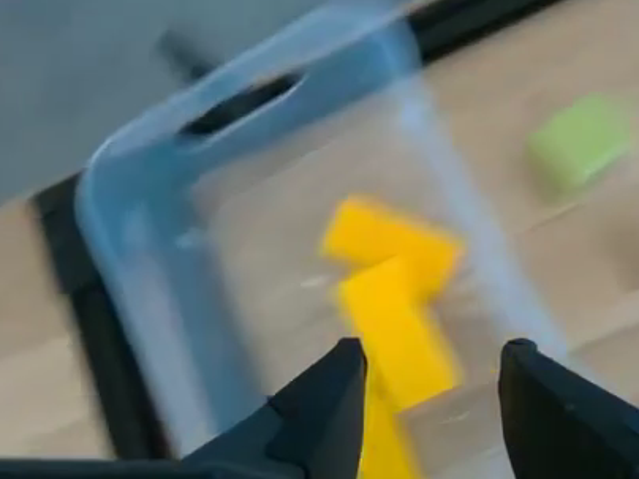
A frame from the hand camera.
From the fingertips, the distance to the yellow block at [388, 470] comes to 135 millimeters.
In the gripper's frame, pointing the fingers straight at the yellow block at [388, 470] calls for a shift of 7 millimeters left and 101 millimeters down.
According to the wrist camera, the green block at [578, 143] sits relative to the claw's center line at 36 millimeters up.
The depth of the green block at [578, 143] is 218 millimeters.
